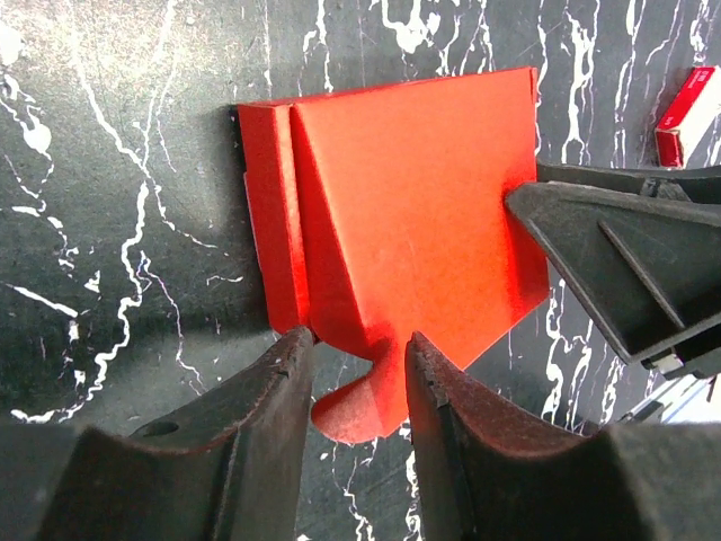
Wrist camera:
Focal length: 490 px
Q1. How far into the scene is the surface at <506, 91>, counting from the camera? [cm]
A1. 19.1 centimeters

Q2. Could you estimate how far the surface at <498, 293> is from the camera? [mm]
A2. 202 millimeters

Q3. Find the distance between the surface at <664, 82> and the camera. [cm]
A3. 33.8 centimeters

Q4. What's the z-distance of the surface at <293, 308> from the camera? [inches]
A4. 6.3 inches

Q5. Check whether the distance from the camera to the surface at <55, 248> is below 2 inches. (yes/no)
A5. No

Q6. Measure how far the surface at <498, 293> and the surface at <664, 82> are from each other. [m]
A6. 0.250 meters

